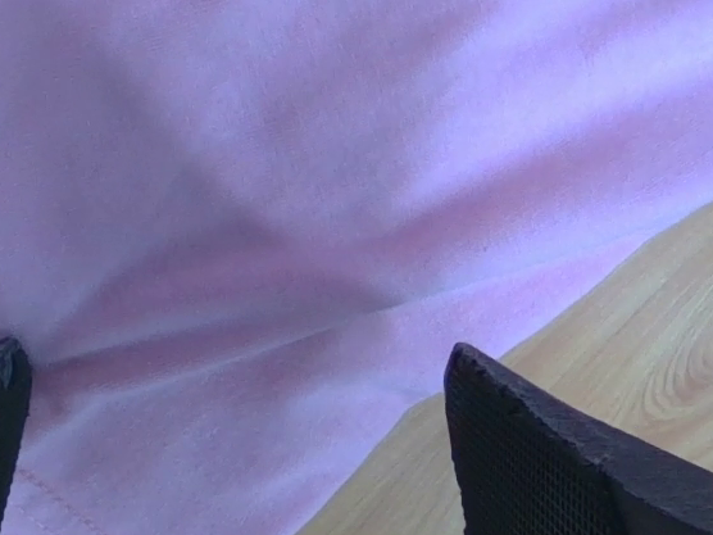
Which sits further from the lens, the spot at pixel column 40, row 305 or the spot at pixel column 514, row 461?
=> The spot at pixel column 40, row 305.
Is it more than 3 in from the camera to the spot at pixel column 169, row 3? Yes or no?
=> Yes.
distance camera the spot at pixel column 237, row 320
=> 6.1 in.
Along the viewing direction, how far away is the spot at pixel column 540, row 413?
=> 4.5 in.
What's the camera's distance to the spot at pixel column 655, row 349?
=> 8.7 in.
